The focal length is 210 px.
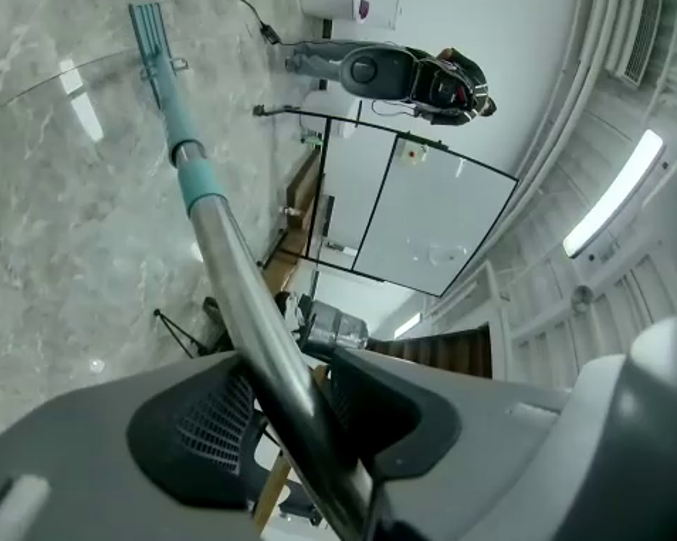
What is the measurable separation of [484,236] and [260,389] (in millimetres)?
1900

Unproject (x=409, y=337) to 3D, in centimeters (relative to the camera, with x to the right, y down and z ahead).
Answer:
(153.4, 142.5, 456.5)

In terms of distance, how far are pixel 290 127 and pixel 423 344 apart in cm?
331.1

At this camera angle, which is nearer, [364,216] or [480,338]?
[480,338]

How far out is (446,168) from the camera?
1.281m

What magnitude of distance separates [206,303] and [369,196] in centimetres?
264.9

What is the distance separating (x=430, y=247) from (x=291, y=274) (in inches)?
49.59

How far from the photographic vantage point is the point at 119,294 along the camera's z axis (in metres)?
0.508

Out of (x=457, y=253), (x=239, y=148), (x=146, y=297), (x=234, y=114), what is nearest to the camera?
(x=146, y=297)

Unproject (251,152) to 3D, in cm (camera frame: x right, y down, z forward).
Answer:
(-51.3, -72.9, 112.1)

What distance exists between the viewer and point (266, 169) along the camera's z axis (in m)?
1.401

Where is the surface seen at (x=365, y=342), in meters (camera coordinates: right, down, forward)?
(0.401, 1.034, 3.061)

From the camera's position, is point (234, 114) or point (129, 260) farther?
point (234, 114)

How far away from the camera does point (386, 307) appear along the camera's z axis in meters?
5.303

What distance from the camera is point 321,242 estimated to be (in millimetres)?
3919

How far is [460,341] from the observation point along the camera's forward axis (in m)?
2.791

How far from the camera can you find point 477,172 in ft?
4.122

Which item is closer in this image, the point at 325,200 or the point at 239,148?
the point at 239,148

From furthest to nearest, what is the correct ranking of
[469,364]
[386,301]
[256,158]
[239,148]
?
[386,301]
[469,364]
[256,158]
[239,148]

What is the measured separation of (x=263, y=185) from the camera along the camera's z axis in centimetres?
144.4

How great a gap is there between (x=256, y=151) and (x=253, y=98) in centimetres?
32.9

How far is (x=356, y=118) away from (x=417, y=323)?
153.81 inches

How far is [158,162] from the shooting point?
1.668ft
